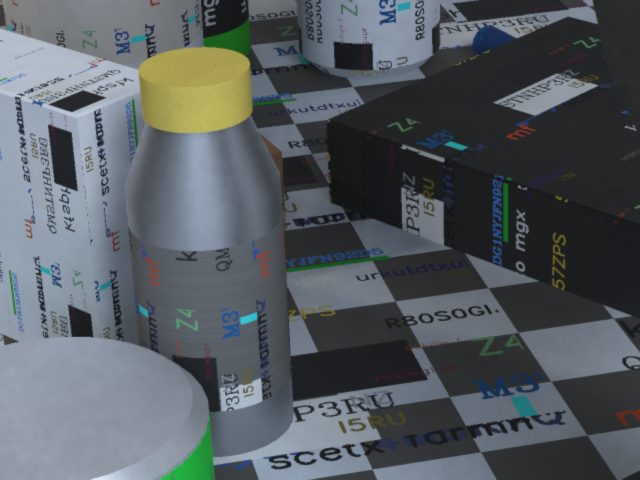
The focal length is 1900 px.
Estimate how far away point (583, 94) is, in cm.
68.8
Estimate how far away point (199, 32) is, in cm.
73.8
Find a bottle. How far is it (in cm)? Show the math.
Pixel: (211, 243)
Opposite edges: (193, 48), (220, 456)
Size in the image = sqrt((220 - 193)**2 + (456 - 48)**2) = 409 px
Physical size ~ 11.5 cm
Depth = focal length * physical size / size in the image = 1900 * 11.5 / 409 = 53.4 cm
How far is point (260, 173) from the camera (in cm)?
51.4
